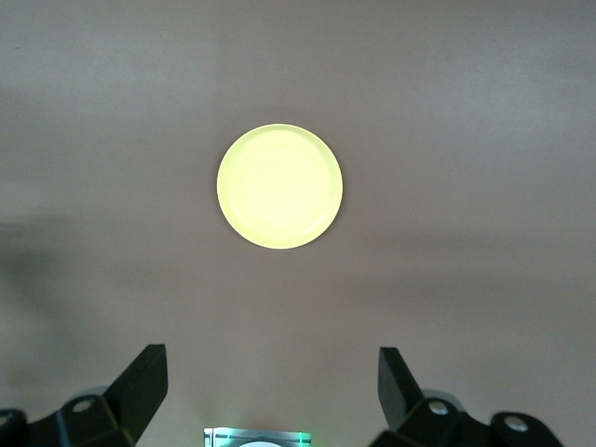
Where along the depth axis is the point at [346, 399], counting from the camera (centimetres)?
It's about 63.6 cm away.
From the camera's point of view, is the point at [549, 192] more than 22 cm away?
Yes
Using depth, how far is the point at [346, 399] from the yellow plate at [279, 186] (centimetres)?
39.6 cm
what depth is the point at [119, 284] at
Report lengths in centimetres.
Roughly 58.7 cm.
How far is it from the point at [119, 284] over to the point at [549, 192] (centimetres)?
roughly 69.8 cm
